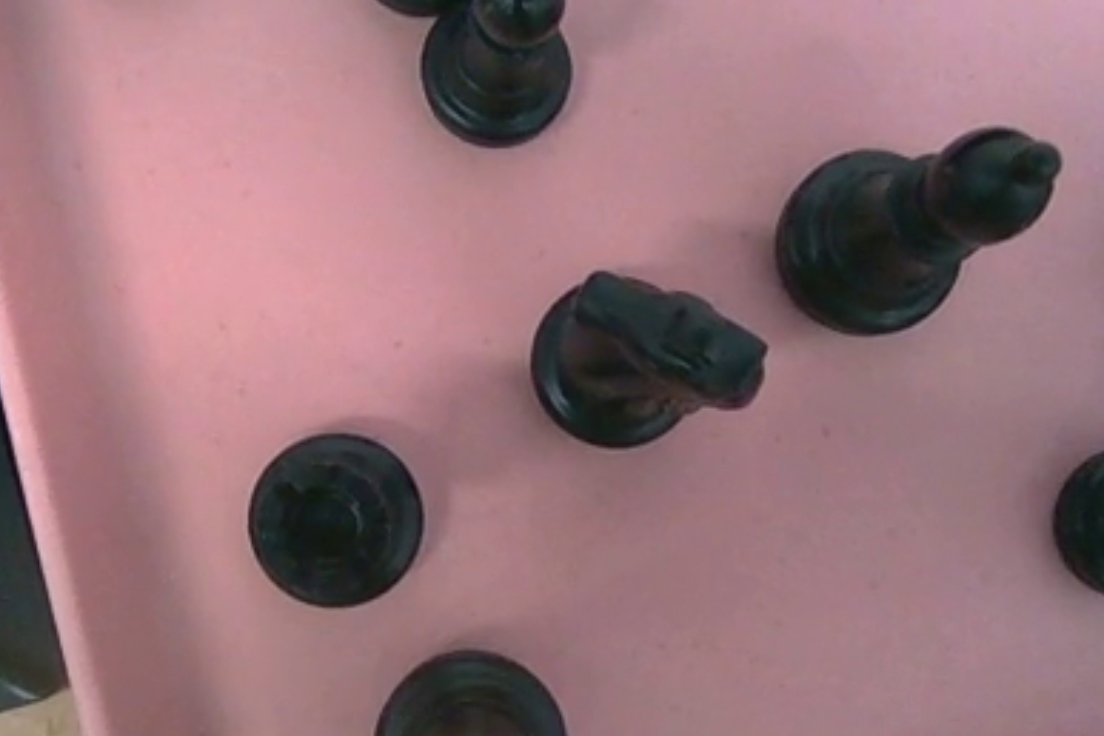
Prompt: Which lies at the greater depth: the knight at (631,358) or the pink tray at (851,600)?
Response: pink tray

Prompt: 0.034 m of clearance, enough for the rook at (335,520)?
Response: yes

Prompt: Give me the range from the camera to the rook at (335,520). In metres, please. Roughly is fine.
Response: 0.11

